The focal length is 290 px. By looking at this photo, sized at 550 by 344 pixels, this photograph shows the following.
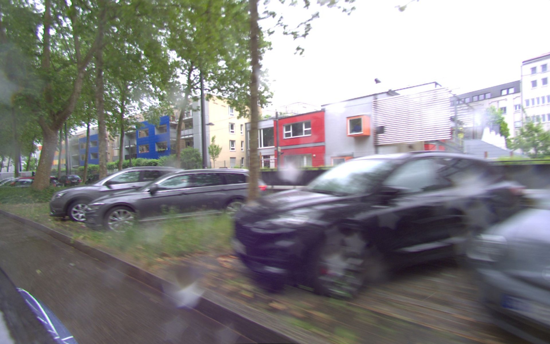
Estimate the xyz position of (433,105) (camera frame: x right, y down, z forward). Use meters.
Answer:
(12.78, -5.03, 22.49)

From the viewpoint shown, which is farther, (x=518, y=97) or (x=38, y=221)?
(x=518, y=97)

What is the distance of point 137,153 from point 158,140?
788 centimetres

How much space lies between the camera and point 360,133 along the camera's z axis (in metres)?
26.0

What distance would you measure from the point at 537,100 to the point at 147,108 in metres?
76.4

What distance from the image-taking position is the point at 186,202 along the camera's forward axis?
711cm

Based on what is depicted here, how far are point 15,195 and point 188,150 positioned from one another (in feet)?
72.3

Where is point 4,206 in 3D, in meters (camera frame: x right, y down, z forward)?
(-12.44, 1.62, 13.35)

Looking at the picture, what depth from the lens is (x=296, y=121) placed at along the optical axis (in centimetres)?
3175

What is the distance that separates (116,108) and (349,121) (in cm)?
2385

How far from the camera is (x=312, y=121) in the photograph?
30.1m

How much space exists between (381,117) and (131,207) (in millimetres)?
23464

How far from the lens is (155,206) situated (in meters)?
6.88

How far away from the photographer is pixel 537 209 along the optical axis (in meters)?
2.53

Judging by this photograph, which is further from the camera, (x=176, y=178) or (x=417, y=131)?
(x=417, y=131)

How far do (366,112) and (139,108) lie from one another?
24955 mm

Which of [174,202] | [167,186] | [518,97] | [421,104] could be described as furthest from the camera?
[518,97]

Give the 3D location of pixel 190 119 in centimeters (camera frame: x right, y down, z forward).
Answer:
(-1236, -774, 4381)

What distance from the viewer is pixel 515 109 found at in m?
64.5

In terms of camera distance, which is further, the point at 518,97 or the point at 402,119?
the point at 518,97

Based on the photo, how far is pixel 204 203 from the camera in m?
7.25

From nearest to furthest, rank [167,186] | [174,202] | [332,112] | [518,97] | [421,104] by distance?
[174,202]
[167,186]
[421,104]
[332,112]
[518,97]

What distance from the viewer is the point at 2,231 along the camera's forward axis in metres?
7.35
